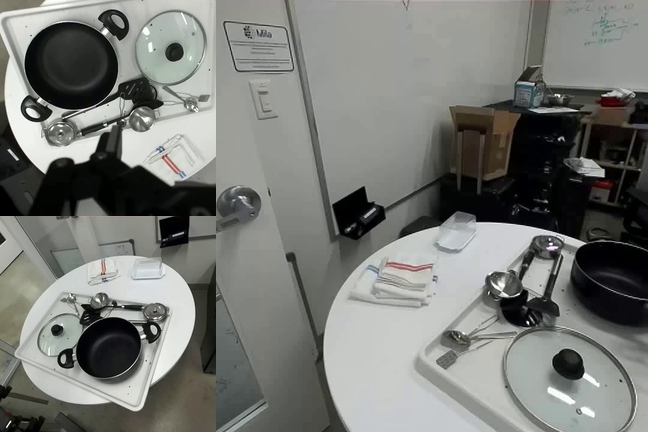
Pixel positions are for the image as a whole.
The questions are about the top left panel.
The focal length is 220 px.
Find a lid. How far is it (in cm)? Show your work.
Pixel: (159, 64)
Edges: (152, 82), (188, 14)
Span in pixels = √((188 − 152)² + (82 − 14)²) = 77 px
Physical span ≈ 25.0 cm
Distance from the camera = focal length × physical span / span in pixels = 220 × 25.0 / 77 = 71.4 cm
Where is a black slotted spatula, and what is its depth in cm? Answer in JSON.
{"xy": [135, 88], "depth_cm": 75.9}
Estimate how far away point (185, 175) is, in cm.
104.0
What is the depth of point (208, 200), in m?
0.09
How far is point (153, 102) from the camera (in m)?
0.80
